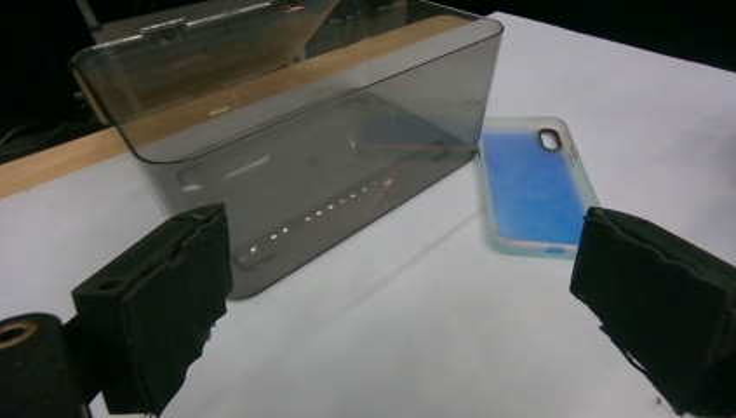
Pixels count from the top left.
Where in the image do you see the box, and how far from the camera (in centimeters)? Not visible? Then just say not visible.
x=294, y=148, 18 cm
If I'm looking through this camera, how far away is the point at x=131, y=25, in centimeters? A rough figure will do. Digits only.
136
